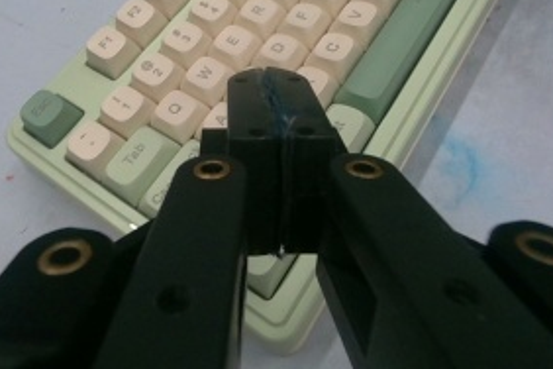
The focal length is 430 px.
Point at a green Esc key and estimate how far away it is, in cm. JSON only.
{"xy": [50, 114], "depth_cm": 16.5}
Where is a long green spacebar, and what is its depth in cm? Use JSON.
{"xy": [371, 85], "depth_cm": 15.2}
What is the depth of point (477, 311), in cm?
4.8
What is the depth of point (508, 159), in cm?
15.6
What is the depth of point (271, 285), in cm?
12.7
